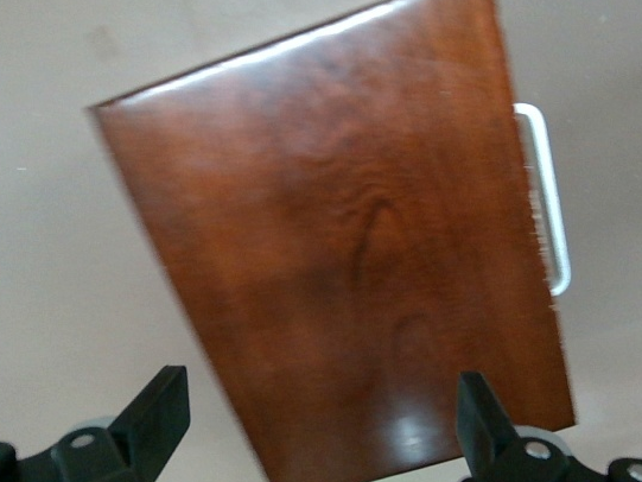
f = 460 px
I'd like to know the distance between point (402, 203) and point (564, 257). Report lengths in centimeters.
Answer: 33.2
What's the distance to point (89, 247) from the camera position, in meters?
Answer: 0.539
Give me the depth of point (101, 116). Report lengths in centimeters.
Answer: 28.9
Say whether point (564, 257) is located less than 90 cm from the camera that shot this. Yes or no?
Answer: yes
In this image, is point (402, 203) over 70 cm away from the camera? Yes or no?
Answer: no
